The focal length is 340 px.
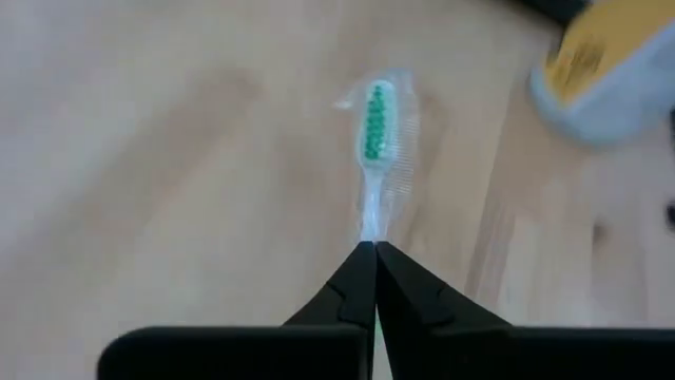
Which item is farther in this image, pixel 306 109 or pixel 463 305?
pixel 306 109

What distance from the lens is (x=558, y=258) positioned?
244 mm

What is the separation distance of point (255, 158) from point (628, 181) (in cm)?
32.1

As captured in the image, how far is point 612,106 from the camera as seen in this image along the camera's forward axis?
0.923ft

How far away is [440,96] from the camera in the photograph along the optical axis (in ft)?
0.939

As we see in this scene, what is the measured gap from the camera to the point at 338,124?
24.7 cm

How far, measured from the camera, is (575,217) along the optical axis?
0.869 feet

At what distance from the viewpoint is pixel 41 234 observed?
0.170 m

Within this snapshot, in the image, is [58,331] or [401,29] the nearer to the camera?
[58,331]

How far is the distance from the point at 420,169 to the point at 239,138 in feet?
0.416

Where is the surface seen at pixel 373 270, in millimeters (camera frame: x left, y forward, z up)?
(-8, 83, -19)

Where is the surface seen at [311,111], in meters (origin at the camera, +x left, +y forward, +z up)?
(0.020, 0.245, 0.059)

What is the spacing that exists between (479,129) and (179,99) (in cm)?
22.8

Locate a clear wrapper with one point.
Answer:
[375,120]

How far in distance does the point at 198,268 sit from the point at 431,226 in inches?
5.74

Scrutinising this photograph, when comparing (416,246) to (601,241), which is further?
(601,241)

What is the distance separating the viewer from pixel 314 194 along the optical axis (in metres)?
0.217

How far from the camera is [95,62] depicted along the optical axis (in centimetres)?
22.0
